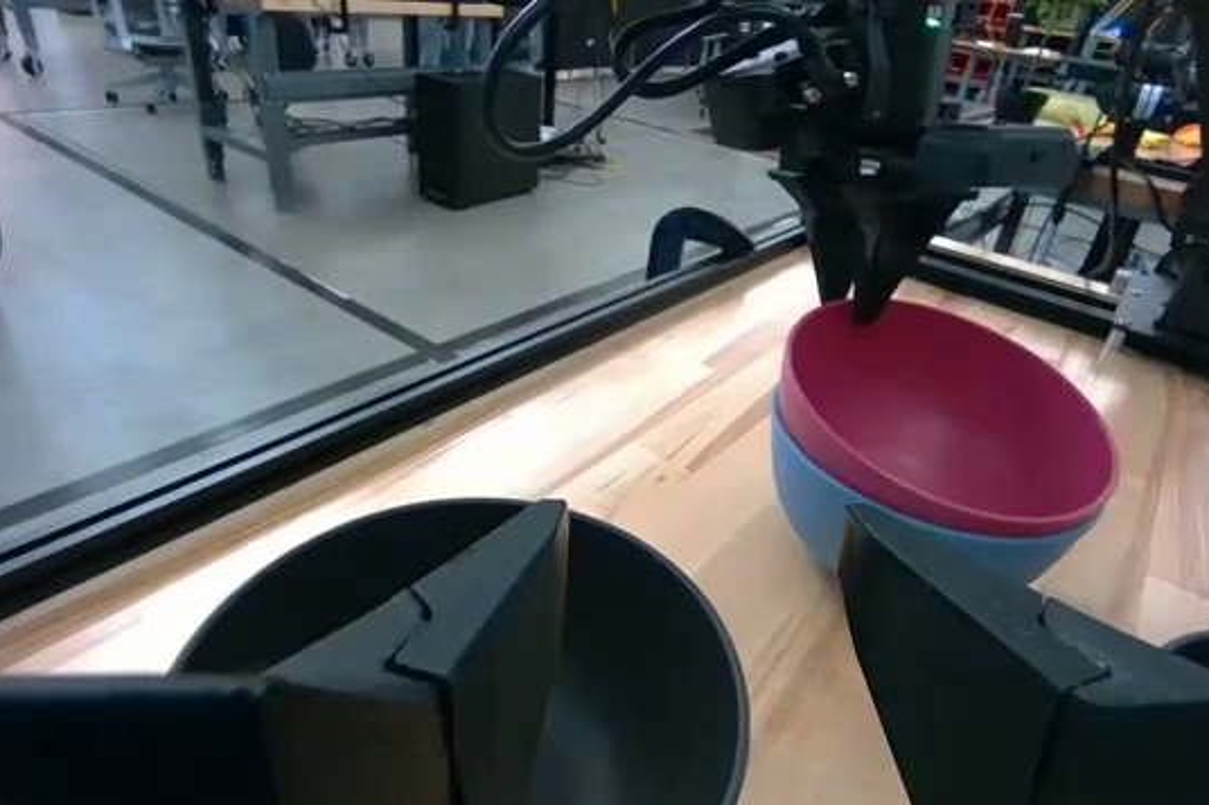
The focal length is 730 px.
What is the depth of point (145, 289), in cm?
248.0
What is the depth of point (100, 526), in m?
0.298
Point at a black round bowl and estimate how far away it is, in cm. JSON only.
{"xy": [648, 718], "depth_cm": 24.5}
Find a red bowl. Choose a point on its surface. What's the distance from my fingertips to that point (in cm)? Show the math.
Where the fingertips would meet: pixel (717, 540), depth: about 11.0 cm
Red bowl: pixel (939, 418), depth: about 37.7 cm
Forward = object depth - fingertip depth = 37.7 - 11.0 = 26.7 cm
Right of the fingertips: about 14.0 cm
Down from the fingertips: about -1.6 cm
Straight-line distance = sqrt(forward^2 + right^2 + down^2) = sqrt(26.7^2 + 14.0^2 + (-1.6)^2) = 30.2 cm
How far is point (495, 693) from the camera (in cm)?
6.8
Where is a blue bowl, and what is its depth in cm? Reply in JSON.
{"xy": [813, 497], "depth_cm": 31.4}
